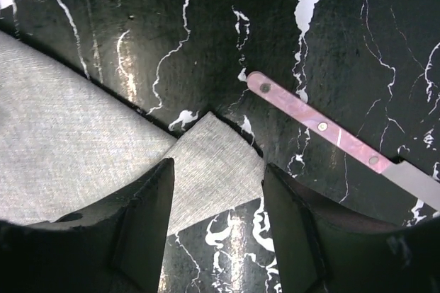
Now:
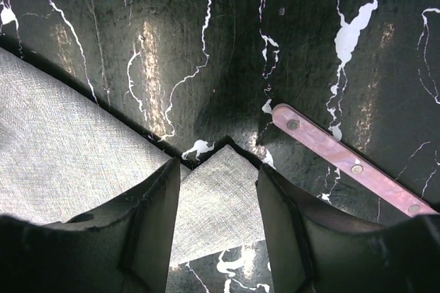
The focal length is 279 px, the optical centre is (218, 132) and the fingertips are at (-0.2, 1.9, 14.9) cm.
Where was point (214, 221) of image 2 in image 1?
[201, 187]
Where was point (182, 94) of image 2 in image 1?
[167, 67]
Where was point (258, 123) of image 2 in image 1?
[235, 90]
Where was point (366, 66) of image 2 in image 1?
[322, 34]
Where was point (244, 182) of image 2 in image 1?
[226, 145]
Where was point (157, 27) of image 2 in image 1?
[144, 7]
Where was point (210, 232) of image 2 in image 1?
[197, 198]
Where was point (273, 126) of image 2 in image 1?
[248, 92]
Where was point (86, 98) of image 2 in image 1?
[79, 75]
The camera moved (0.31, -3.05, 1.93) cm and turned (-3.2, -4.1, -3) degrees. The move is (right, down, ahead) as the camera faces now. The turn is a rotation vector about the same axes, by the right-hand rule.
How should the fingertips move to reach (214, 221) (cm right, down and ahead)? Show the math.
Match in image 1: (201, 187)
Lens distortion: small
Corrected for the turn = (201, 187) rotated by (3.2, 4.1, 3) degrees = (219, 170)
Disparity in y = 170 - 221 = -51 px
Pixels from centre = 170 - 132 = 38 px
Depth = (focal length · move down - pixels from centre · move ahead) / disparity = (279 · (-3.05) - 38 · 1.93) / (-51) = (-850.95 - 73.34) / (-51) = -924.29 / (-51) = 18.1 cm
Right of the camera = (x - centre x) · depth / focal length = (214 - 218) · 18.1 / 279 = -0.3 cm
Down from the camera = (y - centre y) · depth / focal length = (221 - 132) · 18.1 / 279 = 5.8 cm
From the fingertips = (right, down, depth) - fingertips = (-0.3, 5.8, 18.1) - (-0.2, 1.9, 14.9) = (-0.1, 3.9, 3.2) cm
Is that point where the fingertips would close? no
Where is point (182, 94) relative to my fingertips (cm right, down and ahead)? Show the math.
Match in image 1: (167, 67)
Lens distortion: small
Corrected for the turn = (167, 67) rotated by (3.2, 4.1, 3) degrees = (191, 49)
Disparity in y = 49 - 94 = -45 px
Pixels from centre = 49 - 132 = -83 px
Depth = (focal length · move down - pixels from centre · move ahead) / disparity = (279 · (-3.05) - (-83) · 1.93) / (-45) = (-850.95 - (-160.19)) / (-45) = -690.76 / (-45) = 15.4 cm
Right of the camera = (x - centre x) · depth / focal length = (182 - 218) · 15.4 / 279 = -2.0 cm
Down from the camera = (y - centre y) · depth / focal length = (94 - 132) · 15.4 / 279 = -2.1 cm
From the fingertips = (right, down, depth) - fingertips = (-2.0, -2.1, 15.4) - (-0.2, 1.9, 14.9) = (-1.8, -4.0, 0.5) cm
Is that point where the fingertips would close? no
